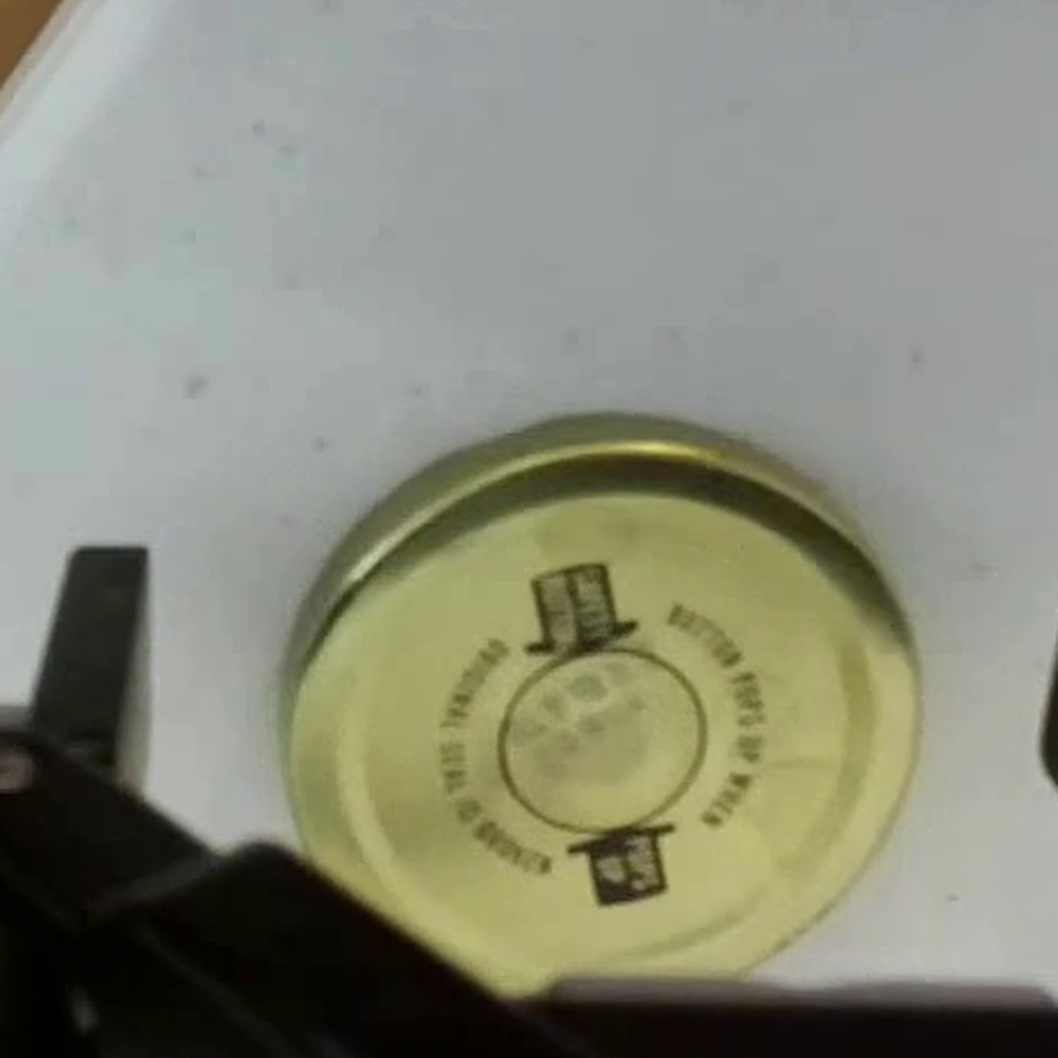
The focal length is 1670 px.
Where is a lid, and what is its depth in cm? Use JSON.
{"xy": [605, 648], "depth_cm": 16.7}
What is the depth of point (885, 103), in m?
0.162
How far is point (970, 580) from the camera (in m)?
0.179
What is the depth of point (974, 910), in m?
0.192
